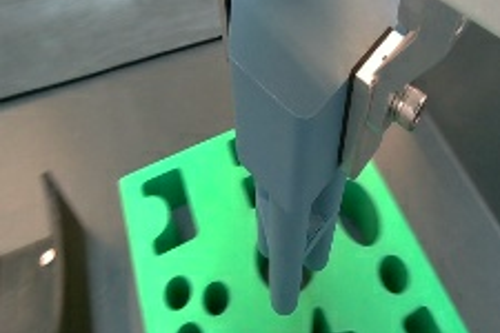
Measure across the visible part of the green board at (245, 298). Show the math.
Actual span: about 24.0 cm
Edges: (142, 317), (430, 264)
Apparent span = sqrt((430 - 142)^2 + (317 - 264)^2) = 293 px
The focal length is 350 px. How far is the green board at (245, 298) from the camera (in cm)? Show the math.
Depth = focal length * actual span / apparent span = 350 * 24.0 / 293 = 28.7 cm
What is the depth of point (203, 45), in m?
0.486
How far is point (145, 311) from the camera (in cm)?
27.1
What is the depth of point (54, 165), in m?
0.390
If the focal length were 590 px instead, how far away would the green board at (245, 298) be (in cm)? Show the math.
Depth = focal length * actual span / apparent span = 590 * 24.0 / 293 = 48.3 cm
